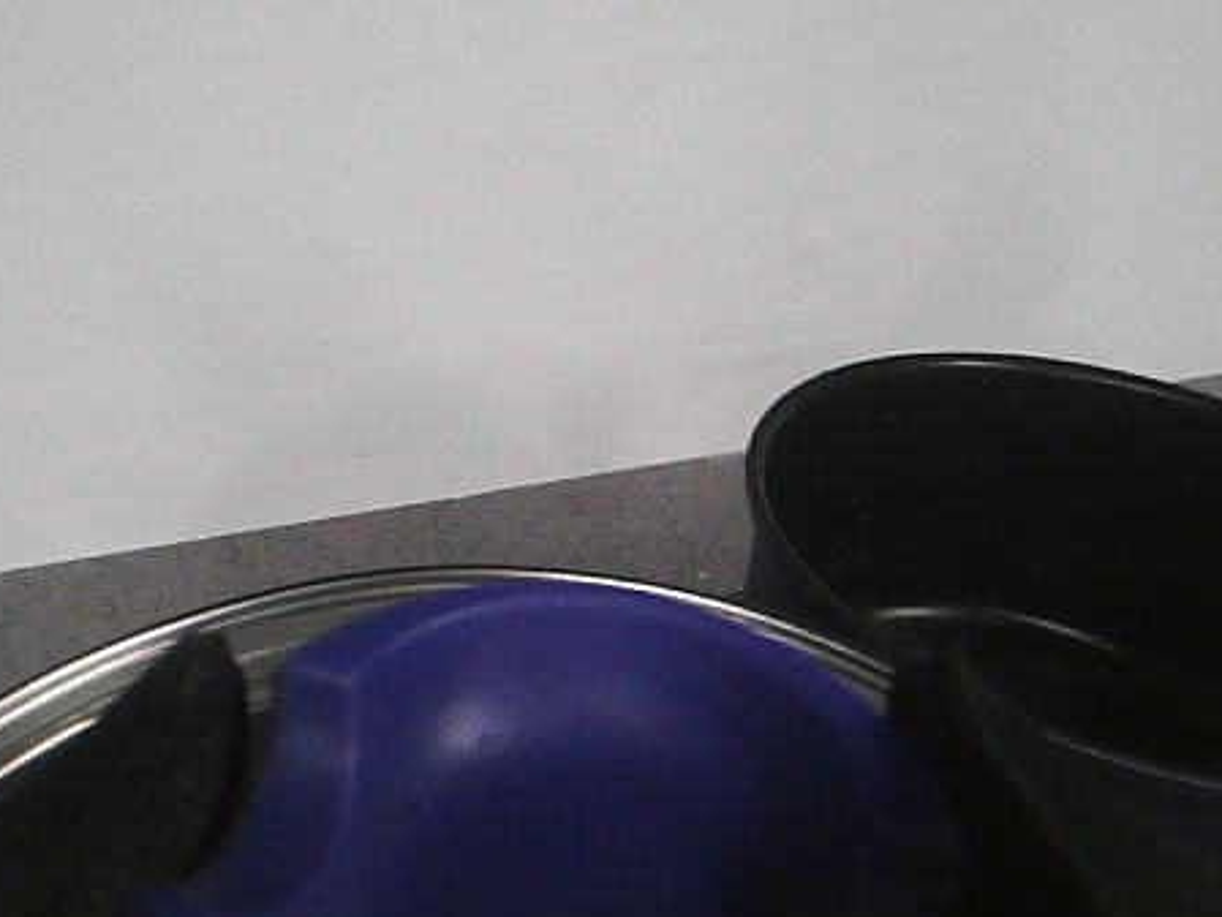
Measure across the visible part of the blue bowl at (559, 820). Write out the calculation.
Physical size ~ 4.6 cm
Edges: (238, 823), (945, 823)
Size in pixels = 945 - 238 = 707 px
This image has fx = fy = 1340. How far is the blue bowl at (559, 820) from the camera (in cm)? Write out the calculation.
Distance from the camera = focal length * physical size / size in pixels = 1340 * 4.6 / 707 = 8.7 cm
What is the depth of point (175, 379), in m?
0.472
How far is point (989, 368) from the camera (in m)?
0.386
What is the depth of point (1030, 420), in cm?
39.0
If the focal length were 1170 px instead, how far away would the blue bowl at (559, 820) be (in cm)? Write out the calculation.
Distance from the camera = focal length * physical size / size in pixels = 1170 * 4.6 / 707 = 7.6 cm
